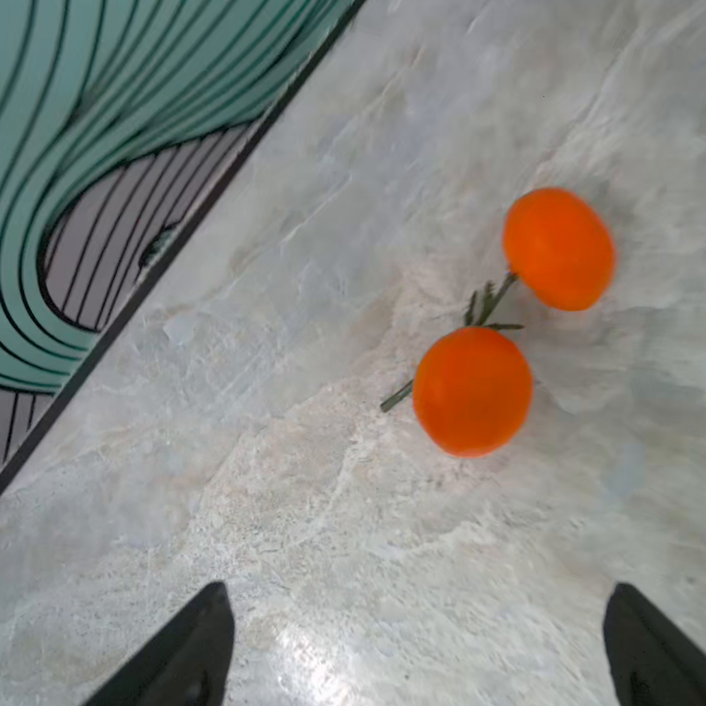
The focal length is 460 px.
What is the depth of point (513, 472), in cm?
18.0
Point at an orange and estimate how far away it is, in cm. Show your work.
Location: (560, 252)
Opposite edges: (516, 202), (602, 292)
Apparent size = sqrt((602 - 516)^2 + (292 - 202)^2) = 124 px
Actual size: about 4.5 cm
Distance from the camera = focal length * actual size / apparent size = 460 * 4.5 / 124 = 16.7 cm
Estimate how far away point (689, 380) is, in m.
0.174
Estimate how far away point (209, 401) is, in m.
0.217
